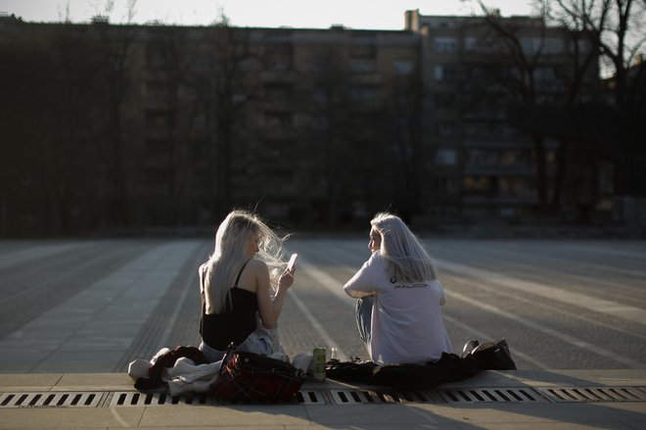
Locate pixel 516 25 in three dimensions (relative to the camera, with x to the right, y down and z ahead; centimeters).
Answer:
(1113, -1087, 4744)

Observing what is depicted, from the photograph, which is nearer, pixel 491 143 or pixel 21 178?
pixel 21 178

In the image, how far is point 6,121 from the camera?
4275 centimetres

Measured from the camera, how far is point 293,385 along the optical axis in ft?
19.9

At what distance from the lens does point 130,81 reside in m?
52.3

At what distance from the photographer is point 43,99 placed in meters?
43.2

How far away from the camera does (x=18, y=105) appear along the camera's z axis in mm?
42531

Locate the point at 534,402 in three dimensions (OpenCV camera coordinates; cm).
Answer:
(157, 139, 611)

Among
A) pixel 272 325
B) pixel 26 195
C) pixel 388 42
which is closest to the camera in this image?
pixel 272 325

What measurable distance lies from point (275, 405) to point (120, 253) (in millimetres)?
22117

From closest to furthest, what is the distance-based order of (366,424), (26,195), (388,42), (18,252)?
(366,424)
(18,252)
(26,195)
(388,42)

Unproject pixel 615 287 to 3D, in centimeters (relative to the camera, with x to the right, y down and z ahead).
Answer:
(569, 141, 1606)

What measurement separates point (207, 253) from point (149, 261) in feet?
12.9

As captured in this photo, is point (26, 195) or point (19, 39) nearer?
point (19, 39)

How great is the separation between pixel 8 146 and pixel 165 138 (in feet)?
62.9

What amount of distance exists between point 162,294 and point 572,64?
4575 cm

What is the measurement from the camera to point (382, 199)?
58.8 m

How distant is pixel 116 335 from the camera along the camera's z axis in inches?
402

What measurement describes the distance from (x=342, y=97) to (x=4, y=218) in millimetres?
22995

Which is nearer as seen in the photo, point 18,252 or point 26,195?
point 18,252

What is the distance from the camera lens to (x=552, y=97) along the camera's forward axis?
173 ft

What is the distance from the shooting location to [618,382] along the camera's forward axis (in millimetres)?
6844

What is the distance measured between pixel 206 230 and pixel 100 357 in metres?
33.4
